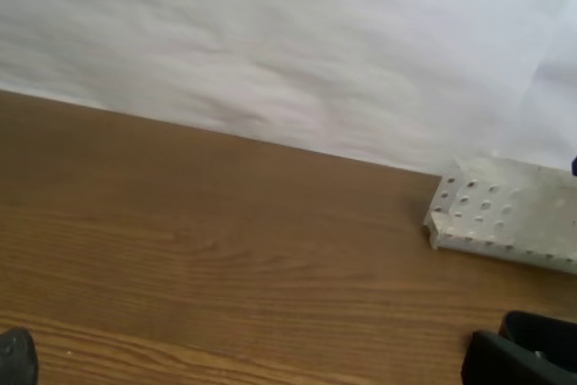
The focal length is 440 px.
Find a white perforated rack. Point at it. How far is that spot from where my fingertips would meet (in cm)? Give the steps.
Where the fingertips would meet: pixel (247, 357), depth ≈ 9.6 cm
White perforated rack: pixel (516, 212), depth ≈ 45.1 cm
Ahead = object depth - fingertip depth = 45.1 - 9.6 = 35.5 cm
Right of the fingertips ≈ 27.9 cm
Down from the fingertips ≈ -1.8 cm
Total distance = √(ahead² + right² + down²) = √(35.5² + 27.9² + (-1.8)²) = 45.2 cm
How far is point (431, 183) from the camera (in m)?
0.62
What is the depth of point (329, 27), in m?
0.55
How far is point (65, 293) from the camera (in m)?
0.34
